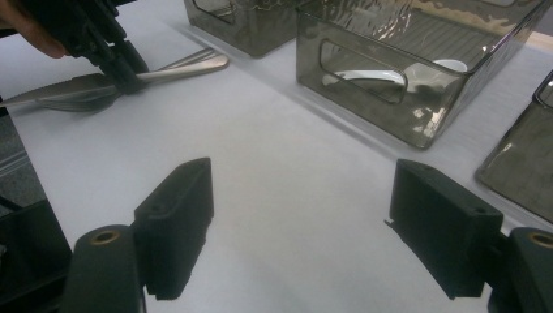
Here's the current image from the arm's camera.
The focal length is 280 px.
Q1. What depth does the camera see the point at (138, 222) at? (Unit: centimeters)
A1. About 6.5 centimeters.

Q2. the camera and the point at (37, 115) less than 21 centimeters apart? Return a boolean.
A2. False

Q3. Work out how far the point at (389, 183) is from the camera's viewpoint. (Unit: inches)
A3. Looks like 8.7 inches.

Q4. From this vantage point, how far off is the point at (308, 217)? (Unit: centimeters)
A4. It's roughly 20.3 centimeters from the lens.

